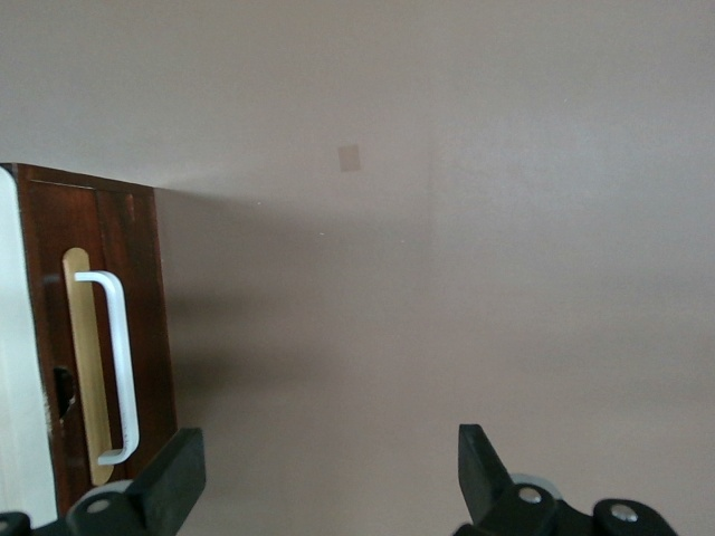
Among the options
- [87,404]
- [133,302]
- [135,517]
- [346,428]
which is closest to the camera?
[135,517]

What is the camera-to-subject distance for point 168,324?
20.81 inches

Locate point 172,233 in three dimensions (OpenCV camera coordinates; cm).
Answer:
(-22.4, -4.8, 51.4)

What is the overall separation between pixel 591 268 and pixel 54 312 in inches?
21.92

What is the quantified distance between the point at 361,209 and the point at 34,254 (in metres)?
0.318

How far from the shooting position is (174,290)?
524mm

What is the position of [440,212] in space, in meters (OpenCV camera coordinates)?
(0.095, -0.073, 0.517)

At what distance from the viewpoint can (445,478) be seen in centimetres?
56.5

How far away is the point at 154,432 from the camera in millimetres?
479

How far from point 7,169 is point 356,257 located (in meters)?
0.333

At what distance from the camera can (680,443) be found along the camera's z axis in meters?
0.562

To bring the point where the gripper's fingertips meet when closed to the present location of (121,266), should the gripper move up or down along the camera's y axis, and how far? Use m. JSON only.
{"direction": "up", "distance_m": 0.060}

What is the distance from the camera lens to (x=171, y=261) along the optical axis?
1.703 ft

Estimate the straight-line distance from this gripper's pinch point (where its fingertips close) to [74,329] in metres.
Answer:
0.289

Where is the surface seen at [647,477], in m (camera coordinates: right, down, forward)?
(0.378, 0.268, 0.568)

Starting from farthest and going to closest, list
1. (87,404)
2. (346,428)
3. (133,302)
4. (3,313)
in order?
(346,428) → (133,302) → (87,404) → (3,313)

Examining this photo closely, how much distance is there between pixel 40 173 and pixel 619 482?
72.2 centimetres

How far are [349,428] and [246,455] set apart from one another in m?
0.137

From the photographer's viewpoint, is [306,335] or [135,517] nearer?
[135,517]

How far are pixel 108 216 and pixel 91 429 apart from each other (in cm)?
19.4

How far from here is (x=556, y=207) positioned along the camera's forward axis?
1.699 feet

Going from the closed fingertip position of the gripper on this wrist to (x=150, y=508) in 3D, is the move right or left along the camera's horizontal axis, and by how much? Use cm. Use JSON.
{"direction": "left", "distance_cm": 4.3}

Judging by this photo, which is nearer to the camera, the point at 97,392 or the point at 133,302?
the point at 97,392

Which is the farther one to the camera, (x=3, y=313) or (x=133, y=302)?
(x=133, y=302)

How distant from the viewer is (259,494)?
1.849ft

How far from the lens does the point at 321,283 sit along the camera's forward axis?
20.72 inches

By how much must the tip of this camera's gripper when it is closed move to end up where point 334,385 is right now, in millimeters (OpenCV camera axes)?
(-21, 88, 382)
